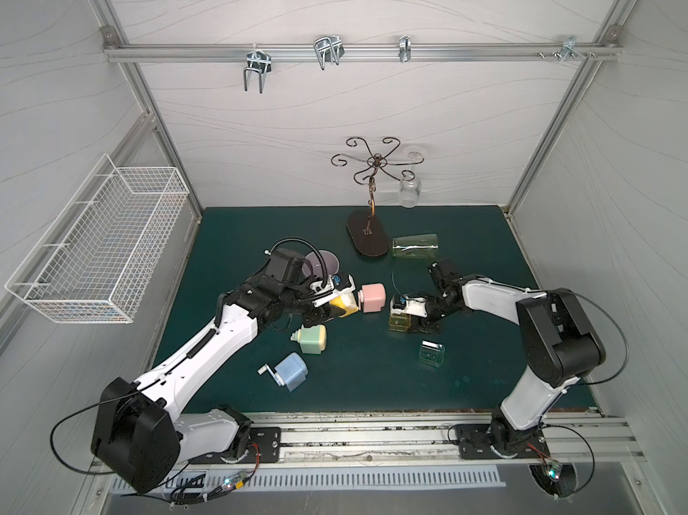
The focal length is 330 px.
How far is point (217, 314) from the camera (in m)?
0.518
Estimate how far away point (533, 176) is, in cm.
112.3
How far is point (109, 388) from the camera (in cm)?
41.5
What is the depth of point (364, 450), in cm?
74.3
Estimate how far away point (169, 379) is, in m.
0.436
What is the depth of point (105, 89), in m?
0.791
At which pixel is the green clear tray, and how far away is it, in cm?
(431, 352), 89.1 cm
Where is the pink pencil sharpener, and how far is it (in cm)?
(373, 297), 91.4 cm
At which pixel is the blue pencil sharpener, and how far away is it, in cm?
(291, 371), 78.2 cm
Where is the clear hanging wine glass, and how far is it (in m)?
(408, 188), 0.998 m
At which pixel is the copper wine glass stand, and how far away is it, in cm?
(368, 234), 114.8 cm
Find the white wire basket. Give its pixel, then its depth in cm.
(96, 260), 69.6 cm
